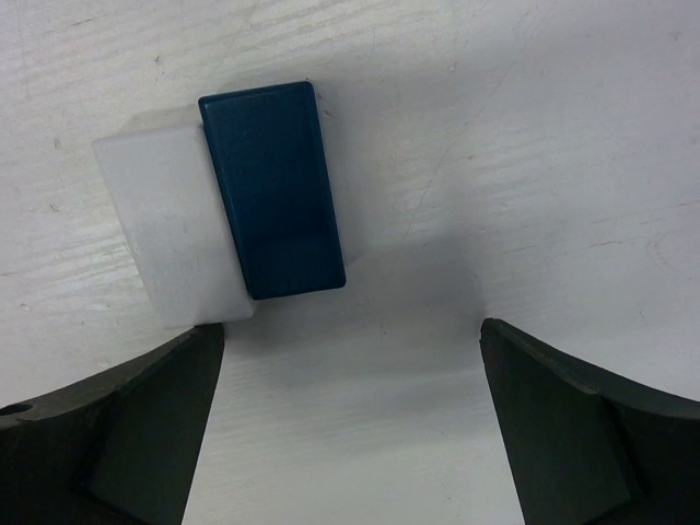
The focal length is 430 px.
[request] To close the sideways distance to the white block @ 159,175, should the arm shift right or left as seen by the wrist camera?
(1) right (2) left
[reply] 2
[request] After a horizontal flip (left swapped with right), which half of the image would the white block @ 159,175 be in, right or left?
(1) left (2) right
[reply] 2
